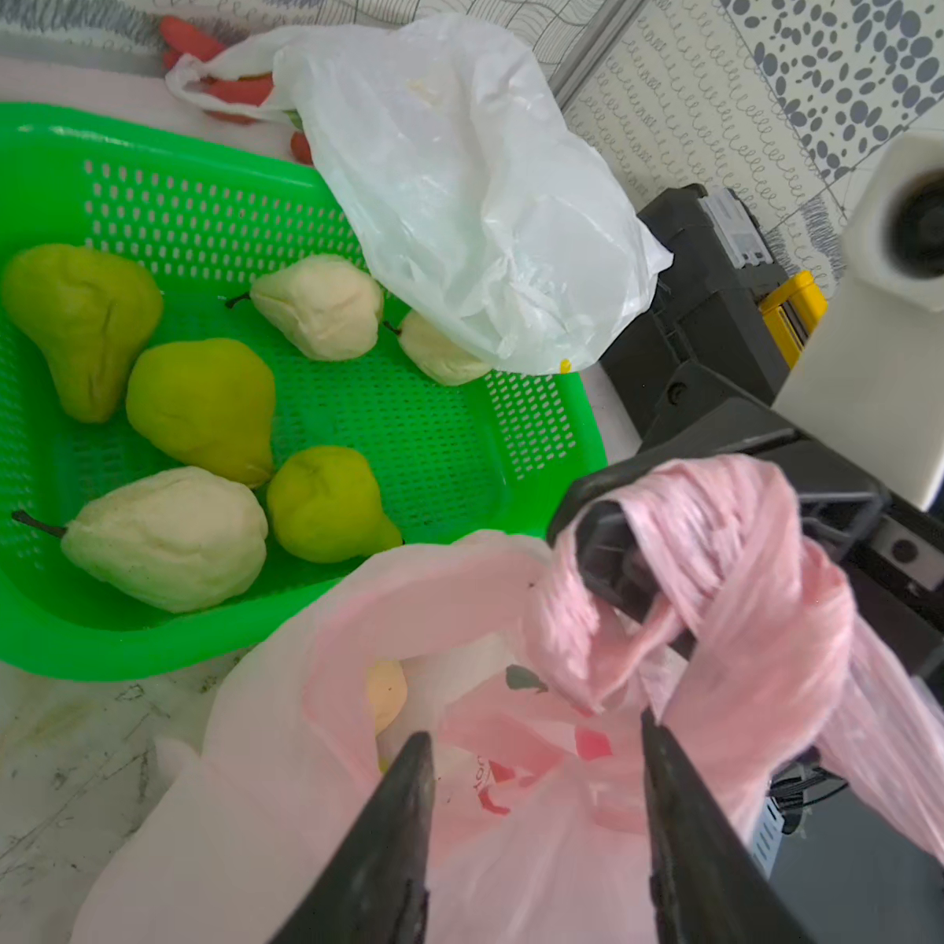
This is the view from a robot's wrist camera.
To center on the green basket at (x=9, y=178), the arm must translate left.
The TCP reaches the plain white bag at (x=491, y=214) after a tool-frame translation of 3.7 centimeters to the left, 6.2 centimeters up and 36.7 centimeters forward.
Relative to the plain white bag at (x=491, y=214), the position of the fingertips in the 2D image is lower.
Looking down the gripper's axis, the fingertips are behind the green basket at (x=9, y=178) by 22.4 centimeters.
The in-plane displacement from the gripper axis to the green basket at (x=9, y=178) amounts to 25.8 centimeters to the left and 8.6 centimeters up.
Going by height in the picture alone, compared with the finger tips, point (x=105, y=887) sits lower.
